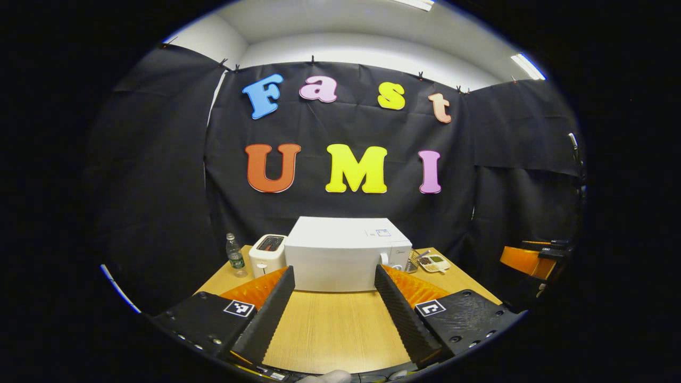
Determine the distance from the spot at pixel (311, 180) to the toaster at (267, 254). Use cm. Answer: 50.2 centimetres.
Now find how far the spot at pixel (443, 229) is from the spot at pixel (373, 153). Use cm. Answer: 73.5 centimetres.
Find the distance between the spot at pixel (422, 310) and the camera. Use cm. Answer: 6.0 centimetres.
Estimate the true distance between the spot at pixel (340, 310) and the spot at pixel (422, 310). Use cm. Answer: 50.4 centimetres.
Looking at this photo, would you say the toaster at (267, 254) is nearer to the camera than the spot at pixel (373, 153)? True or false? Answer: True.
From the viewpoint of this shot, is the spot at pixel (432, 128) under 54 centimetres away? True or false? Answer: False.
Checking: how far is the spot at pixel (340, 310) from my camera right now? Use cm. Answer: 41.8 centimetres.
